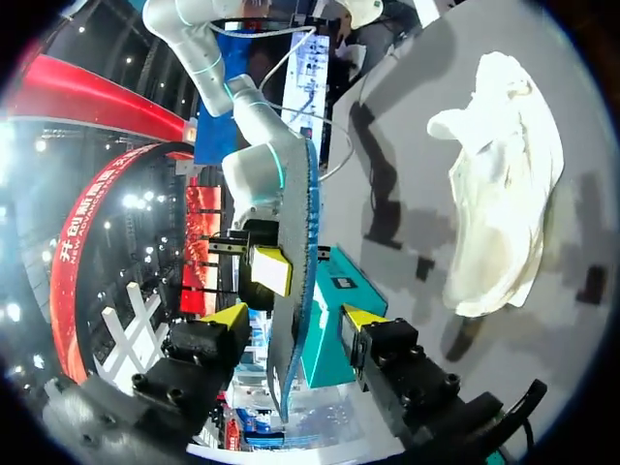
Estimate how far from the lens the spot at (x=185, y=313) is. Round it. 6.98 meters
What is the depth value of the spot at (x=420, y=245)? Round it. 0.32 meters
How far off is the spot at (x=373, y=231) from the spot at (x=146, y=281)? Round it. 7.16 meters
